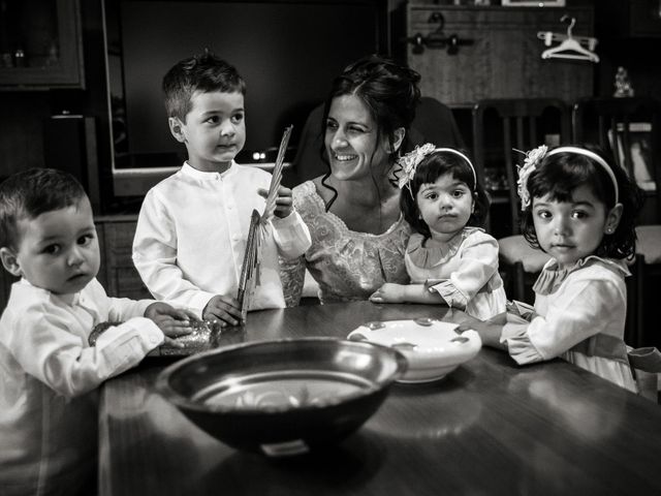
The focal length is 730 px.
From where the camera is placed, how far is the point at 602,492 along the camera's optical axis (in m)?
0.75

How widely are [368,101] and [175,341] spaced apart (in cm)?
99

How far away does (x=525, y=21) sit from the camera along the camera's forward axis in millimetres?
3979

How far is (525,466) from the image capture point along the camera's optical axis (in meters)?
0.80

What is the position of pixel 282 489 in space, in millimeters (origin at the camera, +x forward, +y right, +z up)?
(756, -50, -251)

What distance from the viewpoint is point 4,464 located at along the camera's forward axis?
3.80 ft

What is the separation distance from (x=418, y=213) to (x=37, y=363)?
112cm

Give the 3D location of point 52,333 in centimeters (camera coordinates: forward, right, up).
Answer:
(112, -43, -13)

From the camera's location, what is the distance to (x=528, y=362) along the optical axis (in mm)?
1191

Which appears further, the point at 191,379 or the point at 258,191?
the point at 258,191

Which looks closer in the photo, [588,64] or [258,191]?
[258,191]

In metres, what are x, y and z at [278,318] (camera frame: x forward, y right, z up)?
(1.55, -0.11, -0.15)

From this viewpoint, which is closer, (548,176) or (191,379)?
(191,379)

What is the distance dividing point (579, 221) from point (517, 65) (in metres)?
2.86

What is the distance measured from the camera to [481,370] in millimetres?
1161

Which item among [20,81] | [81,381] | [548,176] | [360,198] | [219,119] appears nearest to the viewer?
[81,381]

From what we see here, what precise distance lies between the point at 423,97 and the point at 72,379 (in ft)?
8.52

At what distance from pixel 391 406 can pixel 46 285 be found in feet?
1.98

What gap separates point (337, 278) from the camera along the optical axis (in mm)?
2070

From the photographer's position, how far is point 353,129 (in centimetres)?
198

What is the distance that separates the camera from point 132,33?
3.77m

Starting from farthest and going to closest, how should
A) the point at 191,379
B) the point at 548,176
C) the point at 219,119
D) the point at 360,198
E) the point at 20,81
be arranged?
the point at 20,81 > the point at 360,198 > the point at 219,119 > the point at 548,176 > the point at 191,379

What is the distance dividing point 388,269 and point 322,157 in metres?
0.41
